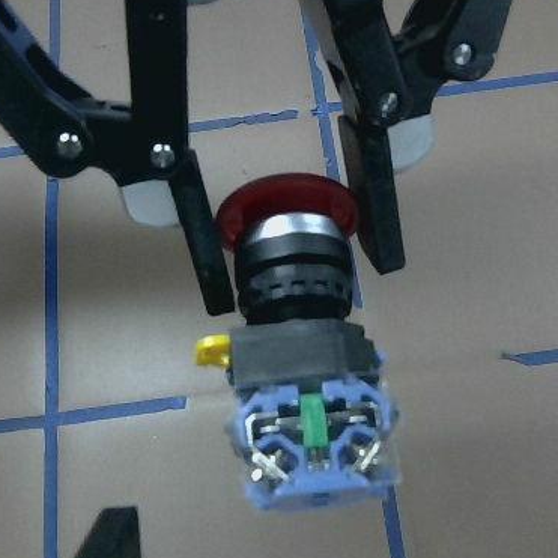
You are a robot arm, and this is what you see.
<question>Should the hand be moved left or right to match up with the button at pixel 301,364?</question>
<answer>left</answer>
